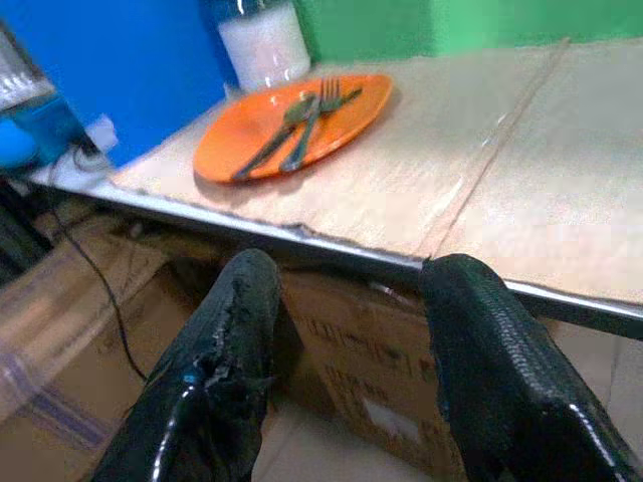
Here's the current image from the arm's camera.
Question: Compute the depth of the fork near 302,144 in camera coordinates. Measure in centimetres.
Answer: 38.5 centimetres from the camera.

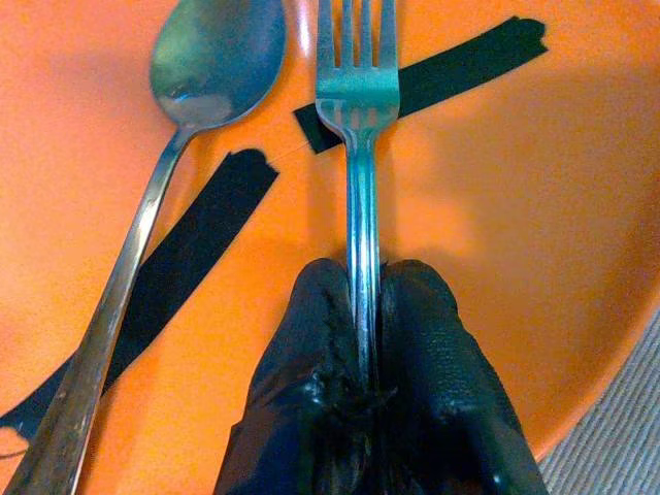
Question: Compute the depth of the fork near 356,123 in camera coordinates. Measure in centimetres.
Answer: 10.8 centimetres from the camera.

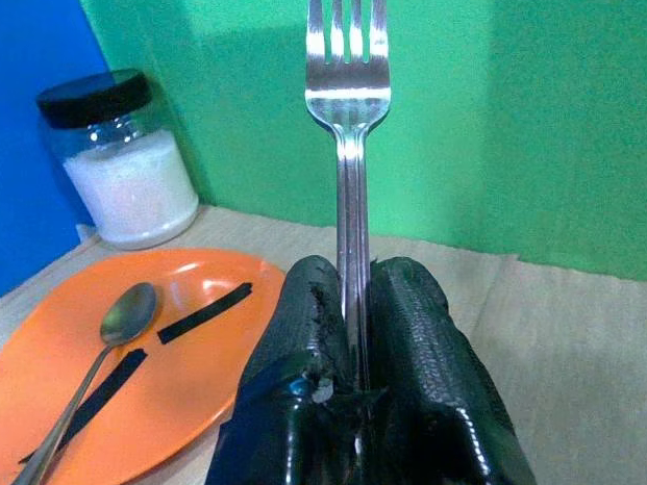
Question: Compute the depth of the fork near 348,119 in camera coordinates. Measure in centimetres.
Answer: 11.7 centimetres from the camera.

